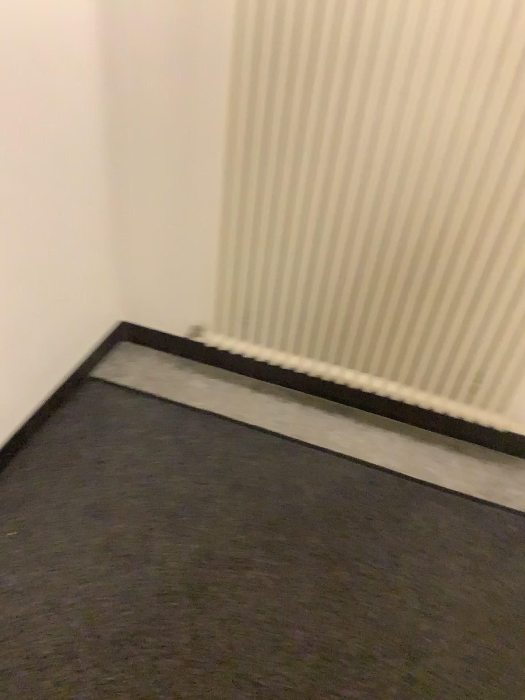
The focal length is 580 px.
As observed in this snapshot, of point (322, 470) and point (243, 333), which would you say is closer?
point (322, 470)

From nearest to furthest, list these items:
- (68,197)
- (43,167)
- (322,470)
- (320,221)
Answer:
(43,167)
(68,197)
(320,221)
(322,470)

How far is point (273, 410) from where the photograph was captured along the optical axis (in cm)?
199

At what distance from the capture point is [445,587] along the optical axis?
152 centimetres

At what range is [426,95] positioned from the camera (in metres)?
1.40

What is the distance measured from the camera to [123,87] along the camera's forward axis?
168 centimetres

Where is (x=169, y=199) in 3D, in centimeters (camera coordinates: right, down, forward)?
(-30, -46, 185)

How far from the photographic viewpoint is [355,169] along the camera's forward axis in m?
1.55

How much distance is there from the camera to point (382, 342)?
1836mm

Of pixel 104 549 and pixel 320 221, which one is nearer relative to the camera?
pixel 104 549

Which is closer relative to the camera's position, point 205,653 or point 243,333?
point 205,653

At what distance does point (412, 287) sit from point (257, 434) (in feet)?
2.24

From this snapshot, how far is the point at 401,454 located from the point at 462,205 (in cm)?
83

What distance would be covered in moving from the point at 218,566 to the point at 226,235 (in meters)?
0.97

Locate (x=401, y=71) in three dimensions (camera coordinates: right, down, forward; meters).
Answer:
(0.34, -0.66, 1.40)

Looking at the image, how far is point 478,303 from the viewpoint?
163 centimetres

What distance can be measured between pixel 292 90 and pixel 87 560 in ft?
4.31

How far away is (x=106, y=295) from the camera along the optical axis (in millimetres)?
1943

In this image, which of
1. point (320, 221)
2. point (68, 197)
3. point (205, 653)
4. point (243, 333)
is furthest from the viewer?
point (243, 333)

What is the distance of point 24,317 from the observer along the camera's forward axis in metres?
1.52

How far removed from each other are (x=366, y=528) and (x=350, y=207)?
912mm

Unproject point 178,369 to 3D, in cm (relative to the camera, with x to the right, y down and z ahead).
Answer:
(-31, 10, 212)

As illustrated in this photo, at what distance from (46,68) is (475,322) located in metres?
1.30
